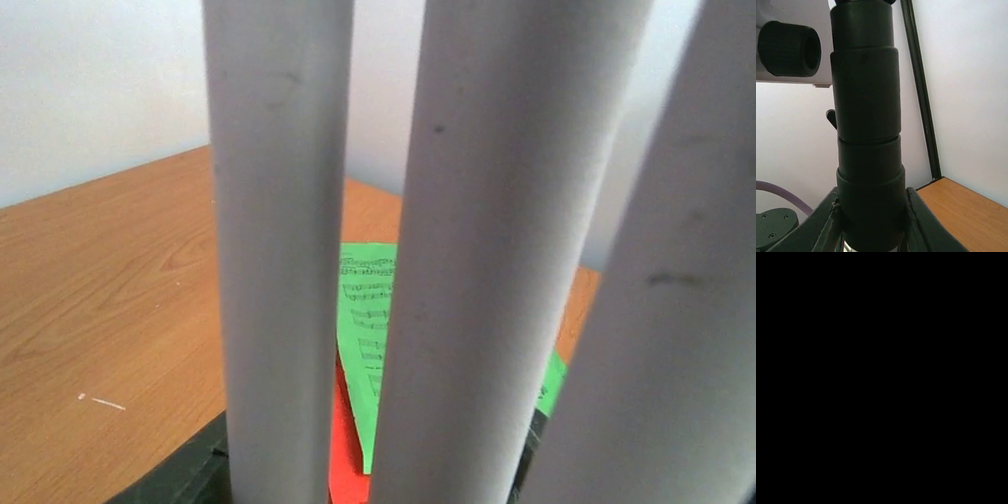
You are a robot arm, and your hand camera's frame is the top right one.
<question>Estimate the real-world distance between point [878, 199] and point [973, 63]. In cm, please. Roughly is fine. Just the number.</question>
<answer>58</answer>
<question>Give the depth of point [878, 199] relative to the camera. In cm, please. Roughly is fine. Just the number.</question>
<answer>7</answer>
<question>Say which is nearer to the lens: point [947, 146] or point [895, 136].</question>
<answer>point [895, 136]</answer>
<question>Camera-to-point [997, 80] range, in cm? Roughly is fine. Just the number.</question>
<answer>51</answer>
